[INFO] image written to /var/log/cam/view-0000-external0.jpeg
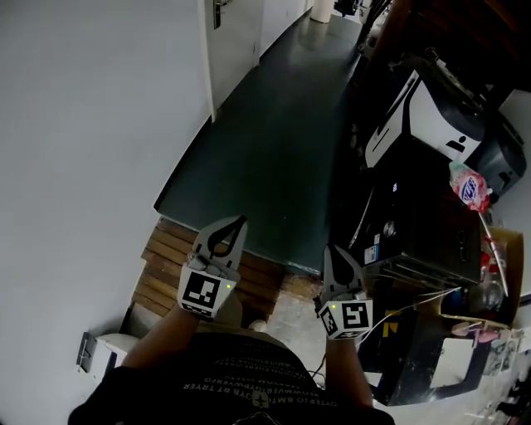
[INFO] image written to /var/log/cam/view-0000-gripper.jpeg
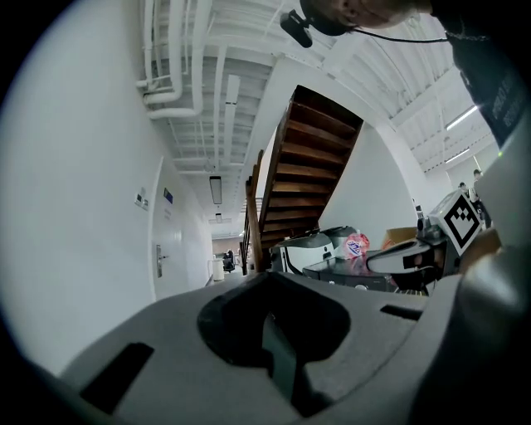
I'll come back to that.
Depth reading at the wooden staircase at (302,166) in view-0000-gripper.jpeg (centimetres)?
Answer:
174 cm.
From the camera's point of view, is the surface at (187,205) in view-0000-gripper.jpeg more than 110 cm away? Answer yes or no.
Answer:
Yes.
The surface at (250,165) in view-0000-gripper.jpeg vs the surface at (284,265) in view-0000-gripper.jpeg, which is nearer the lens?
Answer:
Should be the surface at (284,265) in view-0000-gripper.jpeg.
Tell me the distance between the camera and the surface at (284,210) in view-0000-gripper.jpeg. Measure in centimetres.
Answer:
227 cm, roughly.
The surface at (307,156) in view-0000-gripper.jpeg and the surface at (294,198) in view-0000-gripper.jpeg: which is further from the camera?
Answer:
Looks like the surface at (294,198) in view-0000-gripper.jpeg.
